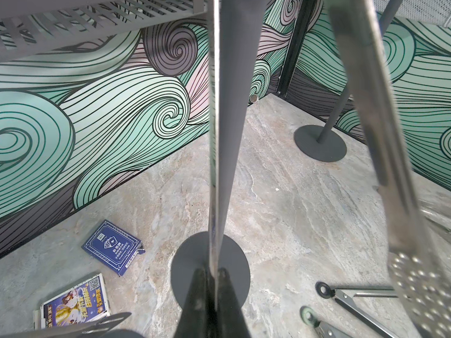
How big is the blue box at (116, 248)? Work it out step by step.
True size ≈ 9.4 cm
Opposite edges: (94, 231), (132, 260)
Size in the image = √((132 - 94)² + (260 - 231)²) = 48 px
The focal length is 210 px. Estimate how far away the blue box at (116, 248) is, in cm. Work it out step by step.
Depth = focal length × true size / size in the image = 210 × 9.4 / 48 = 41.1 cm
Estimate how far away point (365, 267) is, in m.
0.382
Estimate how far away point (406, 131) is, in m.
0.572
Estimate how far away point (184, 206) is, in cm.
45.5
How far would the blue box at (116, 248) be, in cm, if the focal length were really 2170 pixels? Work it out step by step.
Depth = focal length × true size / size in the image = 2170 × 9.4 / 48 = 425.0 cm
